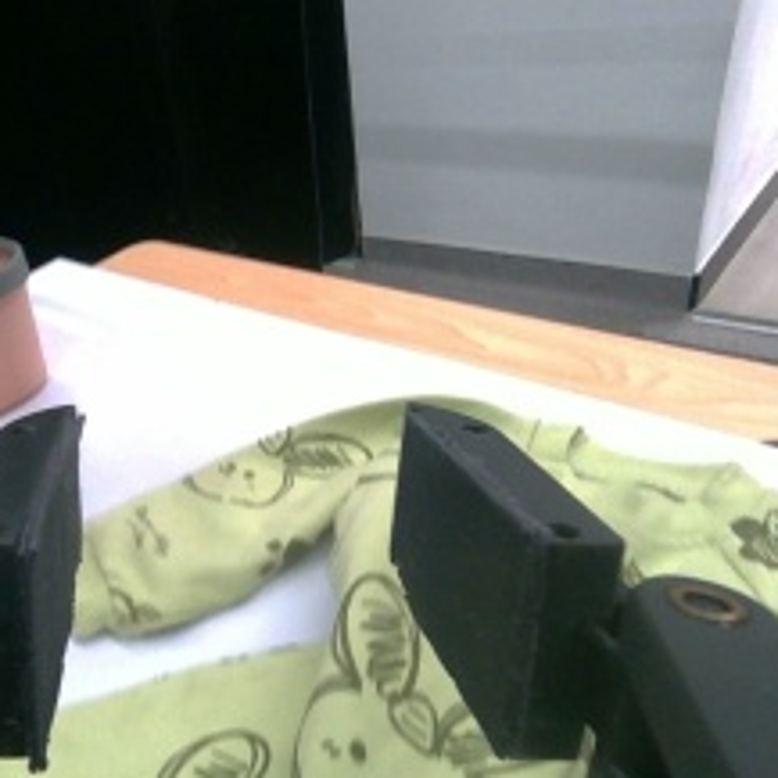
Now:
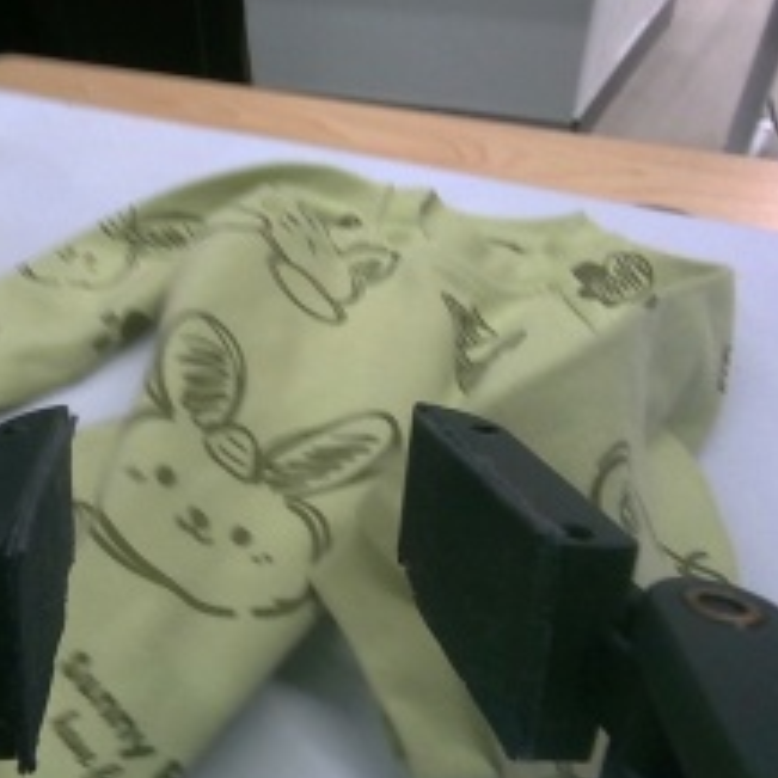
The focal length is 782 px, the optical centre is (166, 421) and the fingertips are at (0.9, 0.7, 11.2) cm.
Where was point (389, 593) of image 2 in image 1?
out of view
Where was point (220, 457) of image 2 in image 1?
[404, 729]
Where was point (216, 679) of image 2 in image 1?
out of view
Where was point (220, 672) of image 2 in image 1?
out of view
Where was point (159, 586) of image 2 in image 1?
out of view
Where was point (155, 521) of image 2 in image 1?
out of view
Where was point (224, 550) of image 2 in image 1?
out of view
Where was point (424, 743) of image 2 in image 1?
out of view
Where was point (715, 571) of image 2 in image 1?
out of view
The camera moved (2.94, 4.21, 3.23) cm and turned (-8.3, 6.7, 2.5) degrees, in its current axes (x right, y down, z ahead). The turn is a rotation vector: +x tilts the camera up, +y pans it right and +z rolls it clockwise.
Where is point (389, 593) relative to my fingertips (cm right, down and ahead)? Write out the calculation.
In image 1: out of view, so can't triangulate
Depth by eye ≈ 18.2 cm
Right of the camera = (x - centre x) · depth / focal length = (389 - 166) · 18.2 / 782 = 5.2 cm
Down from the camera = (y - centre y) · depth / focal length = (593 - 421) · 18.2 / 782 = 4.0 cm
Offset = (right, down, depth) - fingertips = (5.2, 4.0, 18.2) - (0.9, 0.7, 11.2) = (4.3, 3.3, 7.0) cm
If I closed now, would that point be between the fingertips? no
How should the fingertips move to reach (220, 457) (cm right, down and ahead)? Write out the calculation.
In image 1: (404, 729)
Lens distortion: small
Corrected for the turn = (404, 729) rotated by (8.3, -6.7, -2.5) degrees = (309, 590)
Parallax in y = 590 - 457 = 133 px
Pixels from centre = 590 - 421 = 169 px
Depth = (focal length · move down - pixels from centre · move ahead) / parallax = (782 · 4.21 - 169 · 3.23) / 133 = (3292.22 - 545.87) / 133 = 2746.35 / 133 = 20.6 cm
Right of the camera = (x - centre x) · depth / focal length = (220 - 166) · 20.6 / 782 = 1.4 cm
Down from the camera = (y - centre y) · depth / focal length = (457 - 421) · 20.6 / 782 = 0.9 cm
Offset = (right, down, depth) - fingertips = (1.4, 0.9, 20.6) - (0.9, 0.7, 11.2) = (0.5, 0.2, 9.4) cm
If I closed now, would that point be between the fingertips? no
